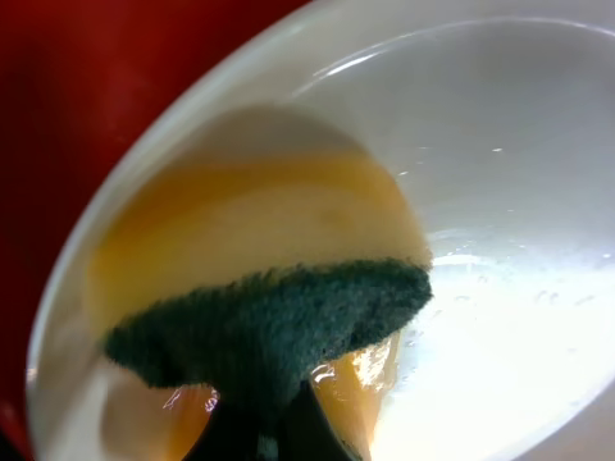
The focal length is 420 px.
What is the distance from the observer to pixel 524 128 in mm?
88

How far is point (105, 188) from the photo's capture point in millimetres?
74

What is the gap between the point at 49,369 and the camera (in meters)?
0.081

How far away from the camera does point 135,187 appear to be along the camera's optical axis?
76 millimetres

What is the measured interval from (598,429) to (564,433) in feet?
0.036

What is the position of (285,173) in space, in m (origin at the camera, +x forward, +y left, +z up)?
(0.081, 0.005, 0.011)

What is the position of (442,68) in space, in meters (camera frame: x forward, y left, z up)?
(0.079, -0.025, 0.030)

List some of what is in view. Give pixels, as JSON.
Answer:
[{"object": "sponge", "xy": [272, 325]}]

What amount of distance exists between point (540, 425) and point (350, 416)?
6.7 centimetres

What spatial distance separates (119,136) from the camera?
7.2cm

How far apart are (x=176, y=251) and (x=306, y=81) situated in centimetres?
3.9

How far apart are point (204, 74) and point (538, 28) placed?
61mm

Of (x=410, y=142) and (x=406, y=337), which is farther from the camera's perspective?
(x=406, y=337)

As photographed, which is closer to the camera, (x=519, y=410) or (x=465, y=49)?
(x=465, y=49)

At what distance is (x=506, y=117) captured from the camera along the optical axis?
0.086 metres

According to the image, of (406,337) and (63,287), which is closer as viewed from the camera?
(63,287)

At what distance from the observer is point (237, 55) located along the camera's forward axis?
0.070 m

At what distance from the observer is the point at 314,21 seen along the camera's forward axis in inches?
2.85
